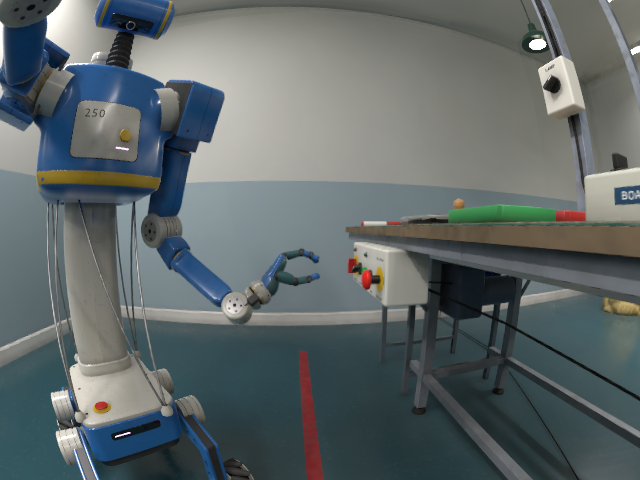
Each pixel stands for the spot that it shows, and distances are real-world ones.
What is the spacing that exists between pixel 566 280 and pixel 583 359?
179.2cm

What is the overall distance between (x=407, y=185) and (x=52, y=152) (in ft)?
7.283

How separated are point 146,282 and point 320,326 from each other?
145.0cm

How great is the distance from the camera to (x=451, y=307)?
3.150 feet

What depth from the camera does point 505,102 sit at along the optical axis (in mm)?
2285

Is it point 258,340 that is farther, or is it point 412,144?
point 412,144

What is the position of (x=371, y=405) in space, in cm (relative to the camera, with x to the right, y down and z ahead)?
(21.8, 70.1, 108.4)

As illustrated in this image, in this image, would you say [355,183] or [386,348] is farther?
[355,183]

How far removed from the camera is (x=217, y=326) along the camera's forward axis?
2.061 m

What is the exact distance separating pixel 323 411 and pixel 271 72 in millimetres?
2348

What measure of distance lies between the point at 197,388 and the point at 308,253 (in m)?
0.952

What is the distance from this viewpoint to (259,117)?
6.865ft

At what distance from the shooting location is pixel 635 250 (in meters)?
0.097

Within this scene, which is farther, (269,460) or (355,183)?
(355,183)

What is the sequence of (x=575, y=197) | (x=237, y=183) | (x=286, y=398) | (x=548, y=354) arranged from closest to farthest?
(x=286, y=398) → (x=548, y=354) → (x=237, y=183) → (x=575, y=197)

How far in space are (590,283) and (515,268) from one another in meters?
0.089

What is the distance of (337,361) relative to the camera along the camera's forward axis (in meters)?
1.538

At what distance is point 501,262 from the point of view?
25.1 cm

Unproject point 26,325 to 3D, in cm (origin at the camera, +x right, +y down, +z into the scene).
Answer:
(-181.3, 52.8, 108.3)

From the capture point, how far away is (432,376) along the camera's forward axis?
3.157 feet

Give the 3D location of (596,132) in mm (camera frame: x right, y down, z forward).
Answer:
(3641, -1415, 2403)

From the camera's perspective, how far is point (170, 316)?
2074 mm

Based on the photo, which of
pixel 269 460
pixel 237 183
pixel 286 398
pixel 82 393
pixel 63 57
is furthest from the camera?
pixel 237 183
